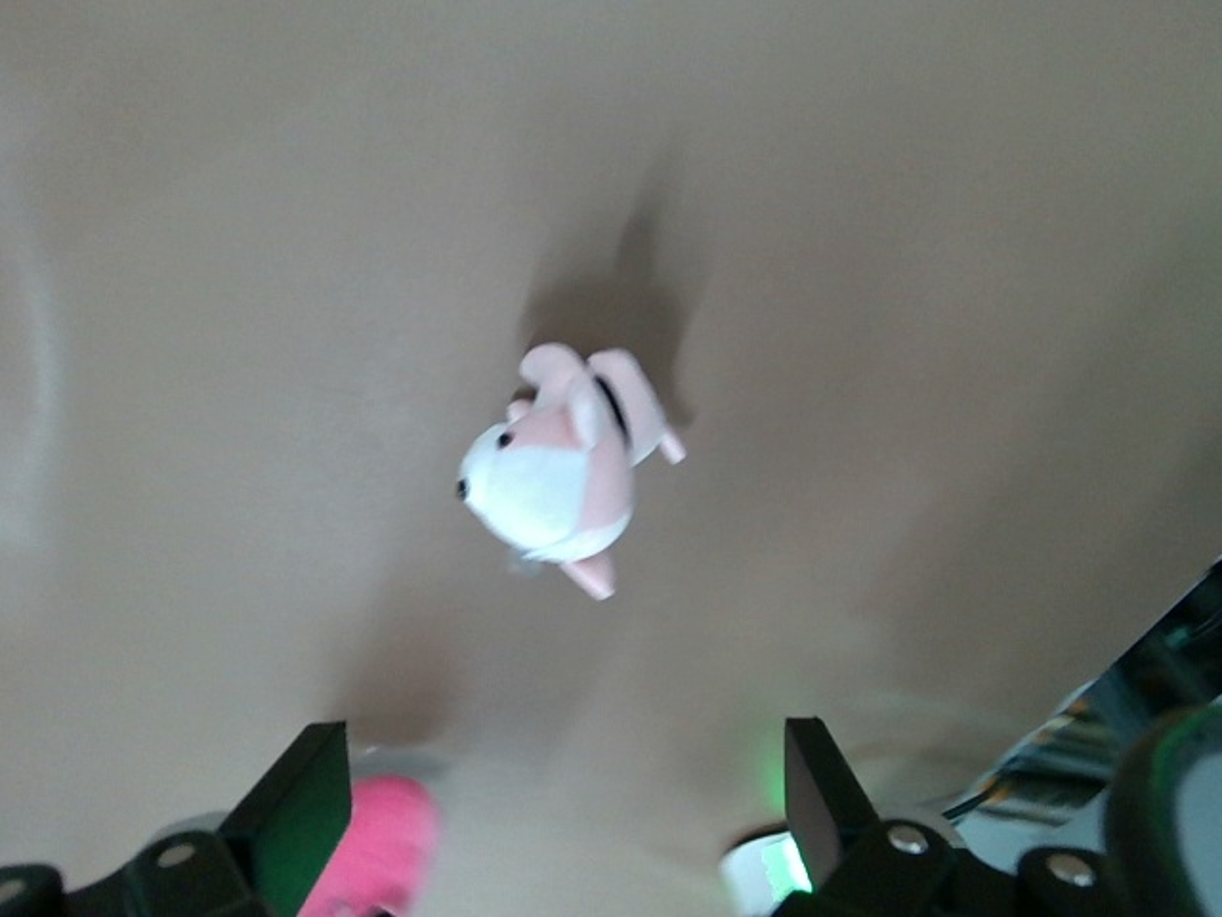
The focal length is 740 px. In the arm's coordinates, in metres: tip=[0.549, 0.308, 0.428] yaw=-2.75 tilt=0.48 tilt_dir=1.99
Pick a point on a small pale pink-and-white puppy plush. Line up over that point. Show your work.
Small pale pink-and-white puppy plush: at (545, 478)
Where the gripper would land: (584, 205)
Offset right in the picture ≈ -0.026 m
Offset up in the picture ≈ -0.127 m
Picture right, in the arm's axes = (cos(yaw), sin(yaw)) = (cos(-2.75), sin(-2.75)) = (-0.924, -0.382)
Picture up, in the arm's axes = (-sin(yaw), cos(yaw)) = (0.382, -0.924)
Move = offset right × picture right + offset up × picture up = -0.026 × (-0.924, -0.382) + (-0.127) × (0.382, -0.924) = (-0.024, 0.127) m
Goal = tip + move = (0.549, 0.308) + (-0.024, 0.127) = (0.525, 0.435) m
Distance to move = √((-0.024)² + 0.127²) = 0.129 m
Lined up before moving (within 0.02 m)? 0.129 ≥ 0.02, so no
